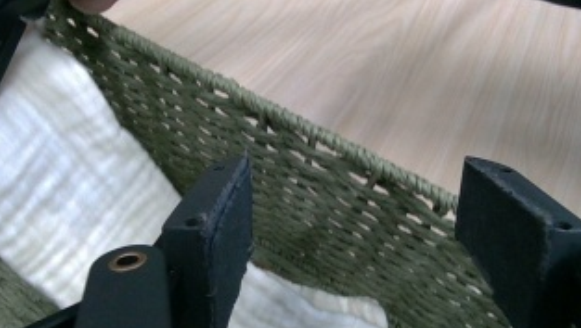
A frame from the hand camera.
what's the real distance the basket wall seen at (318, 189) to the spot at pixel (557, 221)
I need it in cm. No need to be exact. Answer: 12
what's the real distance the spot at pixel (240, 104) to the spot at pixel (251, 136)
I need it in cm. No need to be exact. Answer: 2
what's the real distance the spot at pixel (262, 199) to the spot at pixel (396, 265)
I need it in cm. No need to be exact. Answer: 8
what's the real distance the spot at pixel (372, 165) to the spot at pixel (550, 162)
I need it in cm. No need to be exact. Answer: 24
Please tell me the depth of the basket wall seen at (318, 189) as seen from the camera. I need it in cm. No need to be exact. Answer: 18
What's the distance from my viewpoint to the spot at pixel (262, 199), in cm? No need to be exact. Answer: 22
